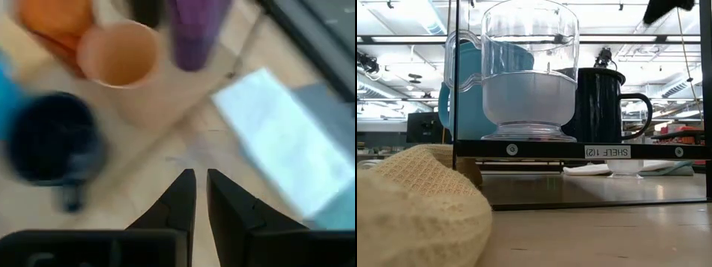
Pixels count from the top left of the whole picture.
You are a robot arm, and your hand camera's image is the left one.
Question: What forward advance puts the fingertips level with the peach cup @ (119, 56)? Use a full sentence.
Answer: The forward distance from the fingertips along the tool axis to the peach cup @ (119, 56) is 19.2 cm.

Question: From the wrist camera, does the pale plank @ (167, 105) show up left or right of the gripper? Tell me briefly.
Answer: Measured against the claw, the pale plank @ (167, 105) lies left.

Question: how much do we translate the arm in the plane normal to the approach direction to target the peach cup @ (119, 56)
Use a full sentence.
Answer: Centering the claw on the peach cup @ (119, 56) means moving it 8.0 cm left and 4.4 cm up.

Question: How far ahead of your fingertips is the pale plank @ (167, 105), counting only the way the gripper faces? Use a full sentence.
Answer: The approach depth from the fingertips to the pale plank @ (167, 105) is about 25.7 cm.

